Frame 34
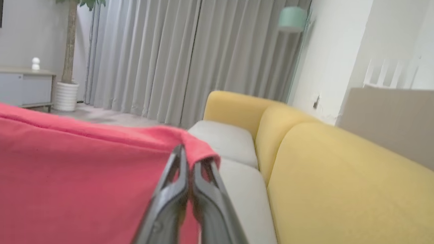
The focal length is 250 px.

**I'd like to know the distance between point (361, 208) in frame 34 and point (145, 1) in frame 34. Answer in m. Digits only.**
3.63

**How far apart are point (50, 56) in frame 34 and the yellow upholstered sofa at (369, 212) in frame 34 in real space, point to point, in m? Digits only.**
3.47

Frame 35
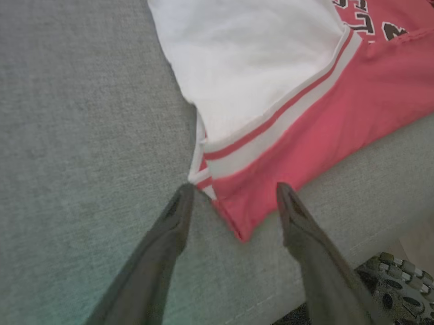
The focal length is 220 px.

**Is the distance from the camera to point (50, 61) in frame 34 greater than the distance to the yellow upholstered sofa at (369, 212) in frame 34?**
yes

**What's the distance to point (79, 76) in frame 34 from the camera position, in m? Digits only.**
3.40

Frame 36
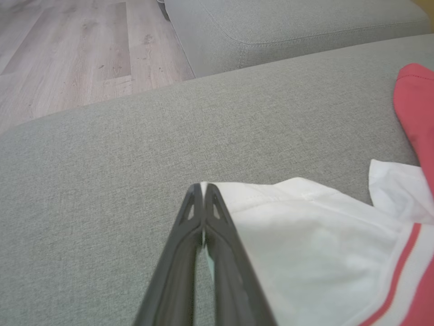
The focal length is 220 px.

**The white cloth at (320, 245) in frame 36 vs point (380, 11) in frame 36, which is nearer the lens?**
white cloth at (320, 245) in frame 36

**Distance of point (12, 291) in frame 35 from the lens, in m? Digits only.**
0.08

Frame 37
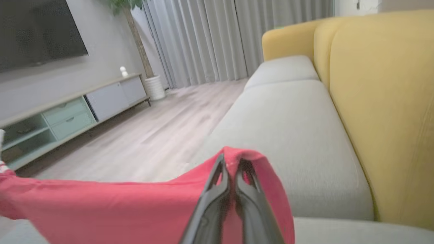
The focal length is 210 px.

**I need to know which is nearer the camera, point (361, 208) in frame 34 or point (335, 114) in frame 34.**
point (361, 208) in frame 34

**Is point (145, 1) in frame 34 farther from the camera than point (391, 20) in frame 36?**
yes

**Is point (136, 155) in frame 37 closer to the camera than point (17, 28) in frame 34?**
yes

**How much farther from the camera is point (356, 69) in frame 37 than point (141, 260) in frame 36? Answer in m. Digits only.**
0.54

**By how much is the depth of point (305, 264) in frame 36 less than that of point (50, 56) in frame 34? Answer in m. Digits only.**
2.73

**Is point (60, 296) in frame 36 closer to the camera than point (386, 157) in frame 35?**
yes

